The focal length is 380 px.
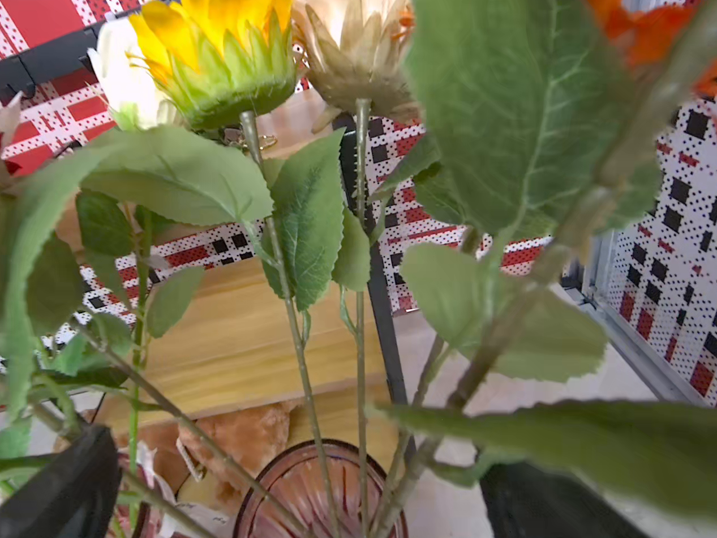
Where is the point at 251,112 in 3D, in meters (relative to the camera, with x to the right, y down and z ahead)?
(-0.049, -0.067, 0.163)

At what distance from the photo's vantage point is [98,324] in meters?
0.18

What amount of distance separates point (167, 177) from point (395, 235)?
44.5 cm

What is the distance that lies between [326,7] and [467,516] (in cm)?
42.7

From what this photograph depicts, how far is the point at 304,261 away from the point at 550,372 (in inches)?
4.37

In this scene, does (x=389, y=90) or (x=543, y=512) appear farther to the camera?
(x=389, y=90)

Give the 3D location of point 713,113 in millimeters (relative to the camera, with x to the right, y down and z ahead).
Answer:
(312, -132, 390)

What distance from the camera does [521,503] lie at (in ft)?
0.30

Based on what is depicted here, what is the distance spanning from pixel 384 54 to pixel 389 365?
0.722 ft

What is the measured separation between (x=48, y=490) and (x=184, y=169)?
0.11 meters

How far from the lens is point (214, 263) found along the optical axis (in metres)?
0.56

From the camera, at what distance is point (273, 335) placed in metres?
0.38

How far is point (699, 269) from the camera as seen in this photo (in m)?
0.46

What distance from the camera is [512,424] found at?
0.08 metres

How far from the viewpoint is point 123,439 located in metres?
0.33

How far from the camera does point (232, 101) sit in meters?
0.15

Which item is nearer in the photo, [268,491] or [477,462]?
[477,462]

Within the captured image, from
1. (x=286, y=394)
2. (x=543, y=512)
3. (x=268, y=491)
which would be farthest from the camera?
(x=286, y=394)

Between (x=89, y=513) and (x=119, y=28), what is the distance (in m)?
0.21

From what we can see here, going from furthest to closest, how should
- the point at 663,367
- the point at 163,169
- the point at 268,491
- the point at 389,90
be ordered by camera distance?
the point at 663,367, the point at 268,491, the point at 389,90, the point at 163,169

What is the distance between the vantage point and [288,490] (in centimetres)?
24.6

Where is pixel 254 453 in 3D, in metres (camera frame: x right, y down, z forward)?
(-0.110, 0.176, 0.395)
